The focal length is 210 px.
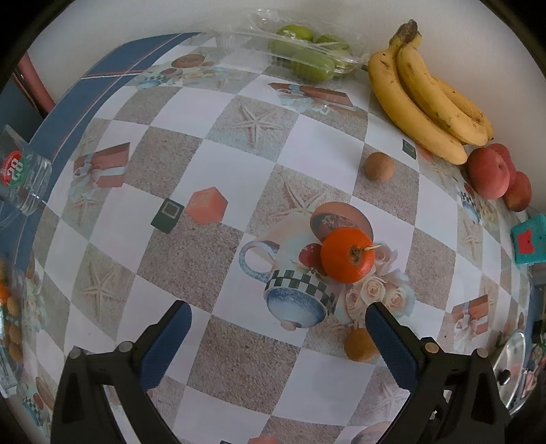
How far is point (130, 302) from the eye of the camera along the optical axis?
12.6cm

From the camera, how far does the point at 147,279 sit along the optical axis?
0.434ft

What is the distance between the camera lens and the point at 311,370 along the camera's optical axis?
0.424 feet

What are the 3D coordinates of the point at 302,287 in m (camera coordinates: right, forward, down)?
(0.018, 0.143, 0.033)

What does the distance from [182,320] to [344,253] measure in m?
0.098

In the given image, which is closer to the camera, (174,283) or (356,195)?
(174,283)

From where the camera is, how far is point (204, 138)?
15.9 centimetres

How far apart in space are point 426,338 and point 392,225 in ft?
0.355

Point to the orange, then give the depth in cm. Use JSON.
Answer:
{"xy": [347, 254], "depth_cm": 12.0}

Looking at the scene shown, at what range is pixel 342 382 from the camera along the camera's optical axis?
0.128m

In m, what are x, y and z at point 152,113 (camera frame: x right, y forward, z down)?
(-0.130, 0.160, -0.131)

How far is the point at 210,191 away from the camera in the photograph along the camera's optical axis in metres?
0.151

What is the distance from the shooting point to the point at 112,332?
0.388 ft

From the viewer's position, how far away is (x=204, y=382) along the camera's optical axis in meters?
0.120

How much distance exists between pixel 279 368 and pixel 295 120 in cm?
20.6

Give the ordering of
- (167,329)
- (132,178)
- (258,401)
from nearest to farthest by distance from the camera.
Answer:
(167,329), (258,401), (132,178)

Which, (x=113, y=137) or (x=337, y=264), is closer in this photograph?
(x=337, y=264)

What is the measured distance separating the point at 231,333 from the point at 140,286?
77mm
